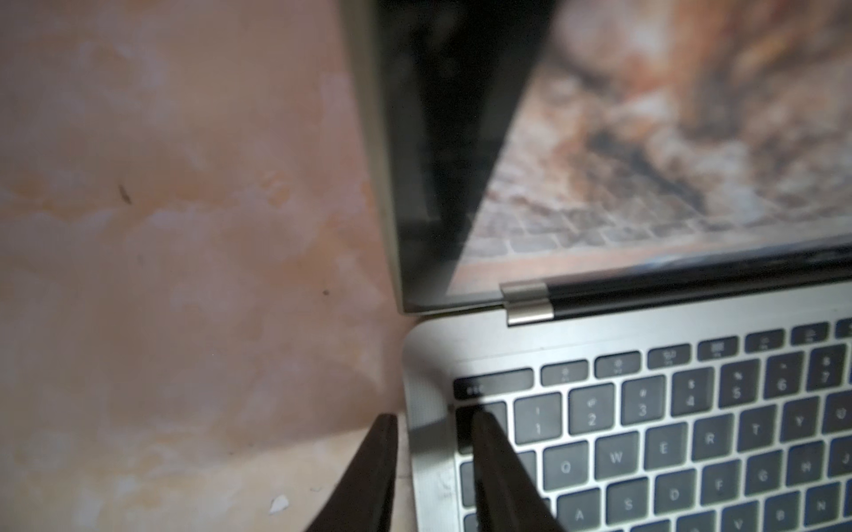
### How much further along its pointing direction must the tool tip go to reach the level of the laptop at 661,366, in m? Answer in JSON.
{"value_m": 0.010}

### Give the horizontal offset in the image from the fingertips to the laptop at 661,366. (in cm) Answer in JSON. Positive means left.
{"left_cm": -7.4}

